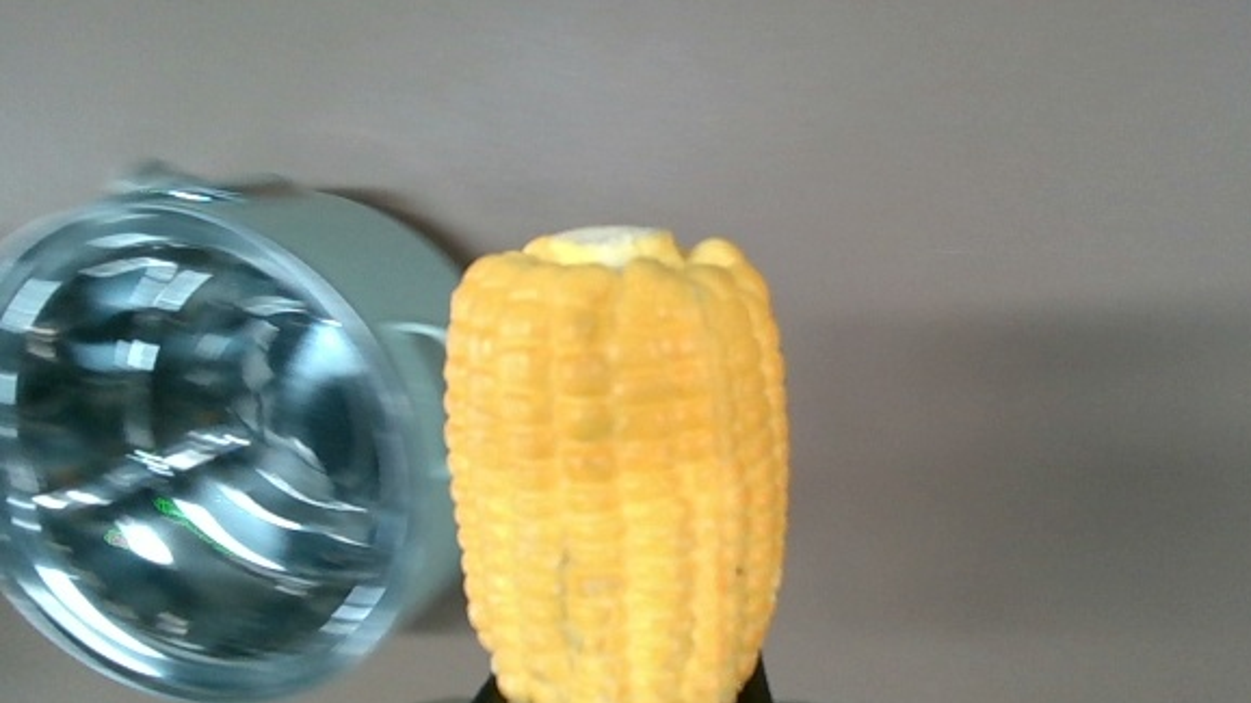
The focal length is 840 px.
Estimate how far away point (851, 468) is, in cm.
46.3
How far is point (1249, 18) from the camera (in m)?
0.39
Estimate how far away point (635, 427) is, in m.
0.11
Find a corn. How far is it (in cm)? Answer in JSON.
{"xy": [617, 427], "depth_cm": 10.8}
